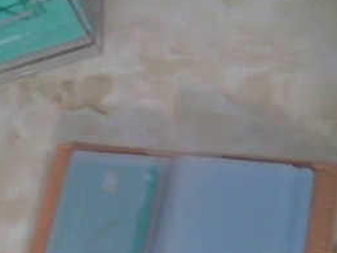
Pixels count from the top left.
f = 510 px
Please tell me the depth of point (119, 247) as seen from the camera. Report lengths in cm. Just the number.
25.8
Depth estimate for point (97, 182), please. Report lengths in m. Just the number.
0.280
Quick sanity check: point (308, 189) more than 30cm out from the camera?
nope
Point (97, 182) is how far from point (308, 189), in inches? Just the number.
4.4
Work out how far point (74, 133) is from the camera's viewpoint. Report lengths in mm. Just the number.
311
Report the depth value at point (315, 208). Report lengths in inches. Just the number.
9.2
